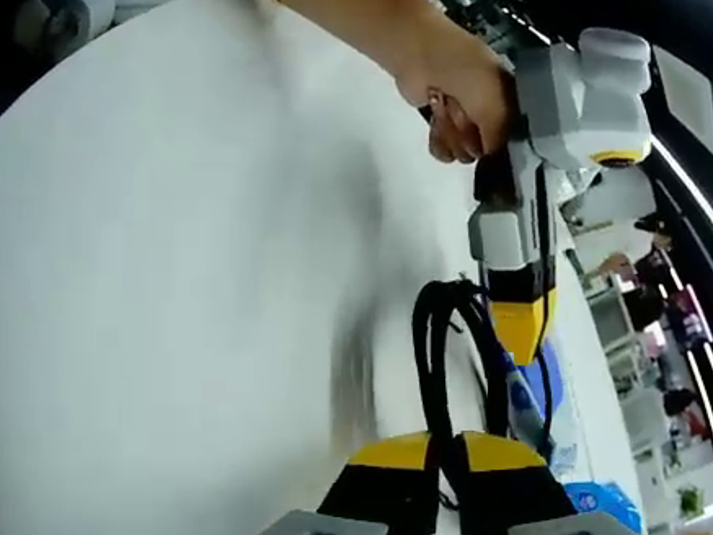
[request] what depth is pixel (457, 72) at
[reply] approx. 15.9 cm
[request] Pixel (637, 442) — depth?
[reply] approx. 183.8 cm
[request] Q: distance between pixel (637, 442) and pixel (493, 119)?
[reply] approx. 309.8 cm
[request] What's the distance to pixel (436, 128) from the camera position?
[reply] approx. 19.6 cm
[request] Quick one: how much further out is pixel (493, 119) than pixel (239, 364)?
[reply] approx. 4.4 cm
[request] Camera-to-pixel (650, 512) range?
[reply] approx. 173.7 cm
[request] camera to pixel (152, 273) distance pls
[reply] approx. 10.3 cm
